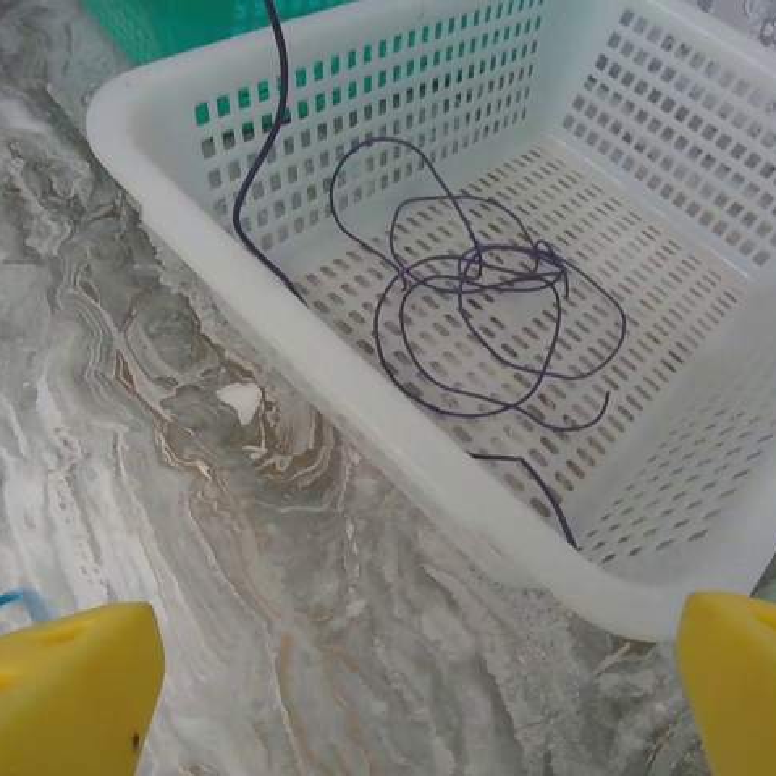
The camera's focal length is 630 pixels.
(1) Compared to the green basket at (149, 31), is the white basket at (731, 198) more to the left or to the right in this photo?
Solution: Right
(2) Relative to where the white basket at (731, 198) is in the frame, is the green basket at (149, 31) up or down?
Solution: Up
